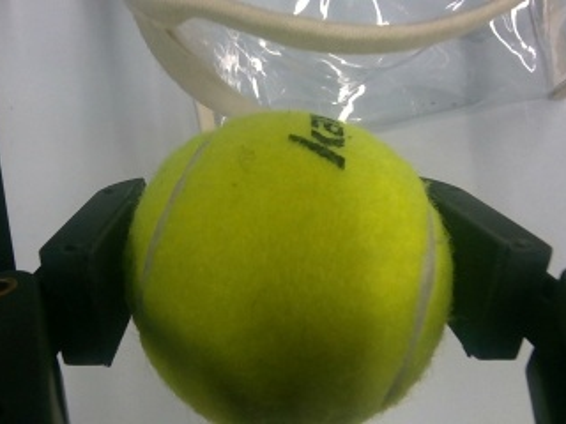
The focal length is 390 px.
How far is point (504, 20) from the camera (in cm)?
26.1
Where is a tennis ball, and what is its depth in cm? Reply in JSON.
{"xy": [289, 269], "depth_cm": 6.3}
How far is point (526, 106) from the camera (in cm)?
26.0
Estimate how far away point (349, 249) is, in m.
0.06
